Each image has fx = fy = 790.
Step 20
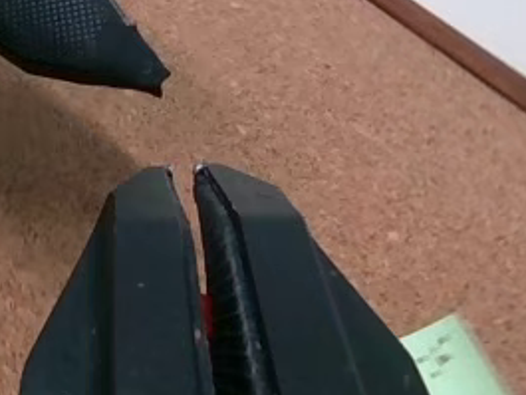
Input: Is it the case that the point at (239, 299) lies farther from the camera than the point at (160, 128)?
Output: no
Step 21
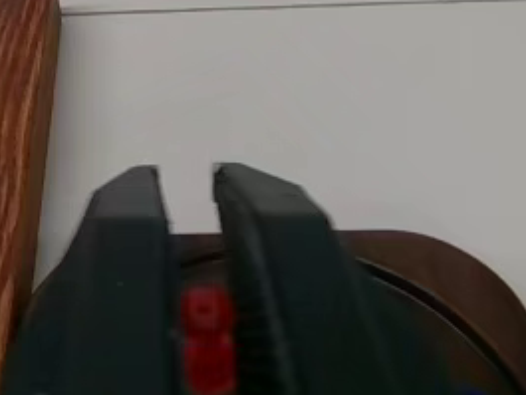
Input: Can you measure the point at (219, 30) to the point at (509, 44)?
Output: approx. 0.072 meters
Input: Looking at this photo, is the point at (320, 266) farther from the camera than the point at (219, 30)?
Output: no
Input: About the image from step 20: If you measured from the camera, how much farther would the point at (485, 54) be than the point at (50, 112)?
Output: approx. 0.098 meters
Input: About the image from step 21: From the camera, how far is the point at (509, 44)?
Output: approx. 0.208 meters
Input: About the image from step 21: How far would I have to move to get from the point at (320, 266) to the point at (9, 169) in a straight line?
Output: approx. 0.101 meters
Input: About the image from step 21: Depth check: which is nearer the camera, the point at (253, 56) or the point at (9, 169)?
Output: the point at (9, 169)
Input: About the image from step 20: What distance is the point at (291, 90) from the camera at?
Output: approx. 0.260 meters
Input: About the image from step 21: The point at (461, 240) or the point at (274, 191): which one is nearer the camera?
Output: the point at (274, 191)
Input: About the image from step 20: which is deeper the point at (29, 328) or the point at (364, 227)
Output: the point at (364, 227)
